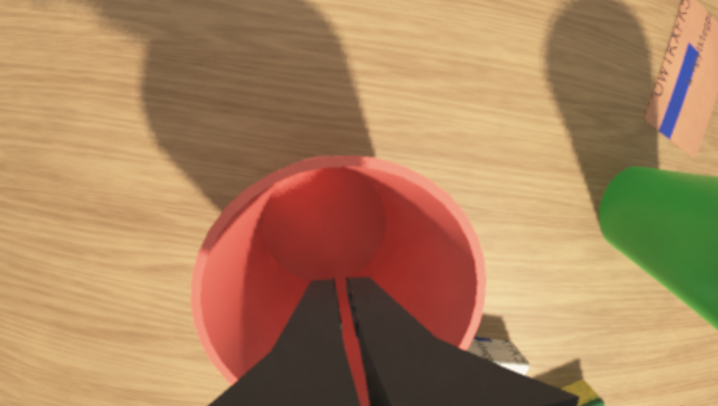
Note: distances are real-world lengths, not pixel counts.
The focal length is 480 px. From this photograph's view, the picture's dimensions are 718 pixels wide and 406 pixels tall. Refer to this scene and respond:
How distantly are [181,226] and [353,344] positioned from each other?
99mm

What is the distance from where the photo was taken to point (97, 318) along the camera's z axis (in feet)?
0.734

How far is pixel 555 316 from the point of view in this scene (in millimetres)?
259

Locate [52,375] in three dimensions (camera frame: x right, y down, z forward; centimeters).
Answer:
(-17.4, 10.6, 22.9)

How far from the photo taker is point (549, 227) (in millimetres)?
244

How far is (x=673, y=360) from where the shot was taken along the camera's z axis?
0.948ft

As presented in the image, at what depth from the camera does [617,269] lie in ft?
0.849

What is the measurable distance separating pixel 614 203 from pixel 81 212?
0.892 ft

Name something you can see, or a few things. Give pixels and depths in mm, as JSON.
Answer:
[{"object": "cup", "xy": [336, 245], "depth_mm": 226}, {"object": "card", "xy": [689, 77], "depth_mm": 236}]

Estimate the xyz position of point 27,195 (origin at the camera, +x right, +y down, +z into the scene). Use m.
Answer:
(-0.167, 0.000, 0.203)

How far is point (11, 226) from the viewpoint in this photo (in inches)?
8.09

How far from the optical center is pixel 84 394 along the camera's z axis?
23.4cm

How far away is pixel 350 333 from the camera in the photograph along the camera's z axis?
0.193 metres
